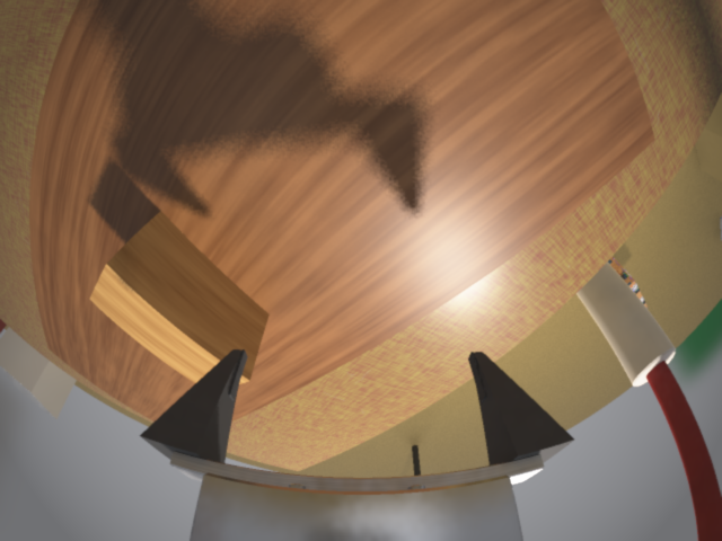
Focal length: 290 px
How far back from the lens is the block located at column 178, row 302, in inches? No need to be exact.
Close to 5 in.
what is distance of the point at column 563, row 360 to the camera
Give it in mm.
Approximately 1762 mm.
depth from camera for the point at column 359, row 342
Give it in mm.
The depth is 205 mm.
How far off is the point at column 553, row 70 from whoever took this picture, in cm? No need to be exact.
The point at column 553, row 70 sits about 9 cm away.
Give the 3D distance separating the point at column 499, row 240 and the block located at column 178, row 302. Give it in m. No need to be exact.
roughly 0.18 m
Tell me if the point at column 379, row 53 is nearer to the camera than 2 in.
No.
